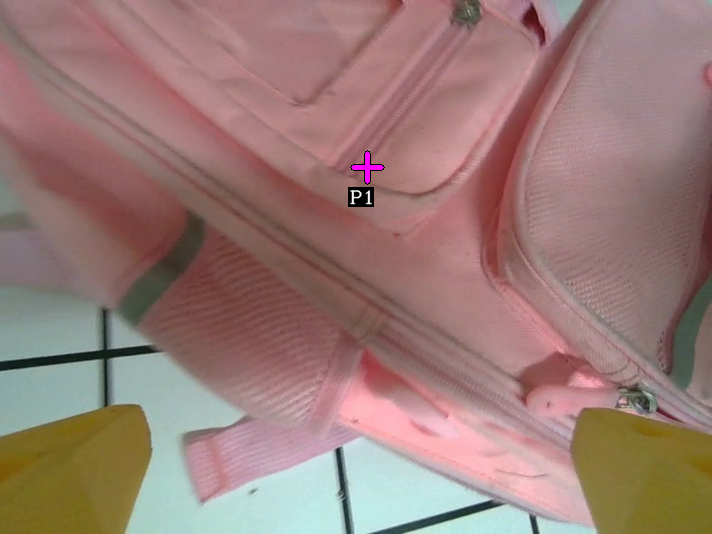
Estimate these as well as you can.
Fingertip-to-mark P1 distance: 8.3 cm.
